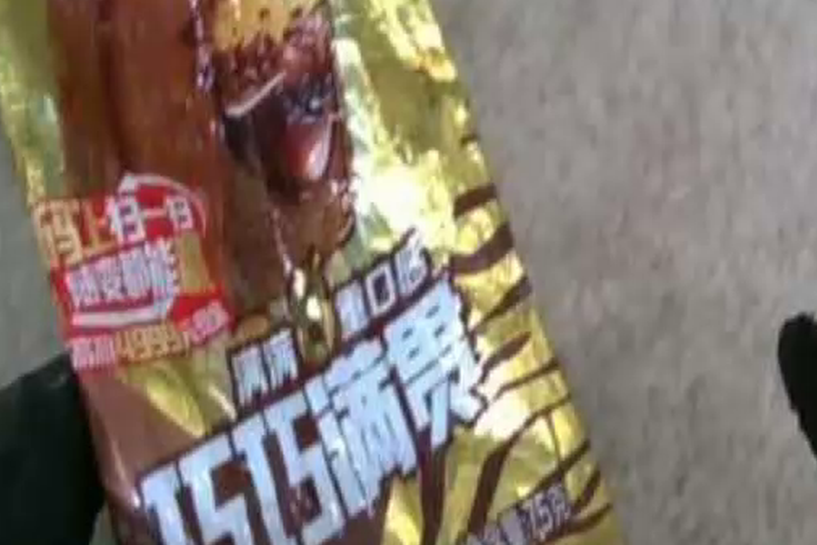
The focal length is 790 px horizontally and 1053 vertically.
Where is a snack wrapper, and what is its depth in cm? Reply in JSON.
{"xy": [272, 249], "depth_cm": 10.9}
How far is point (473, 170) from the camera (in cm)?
11.7
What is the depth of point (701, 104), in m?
0.146
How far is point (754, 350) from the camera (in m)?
0.138
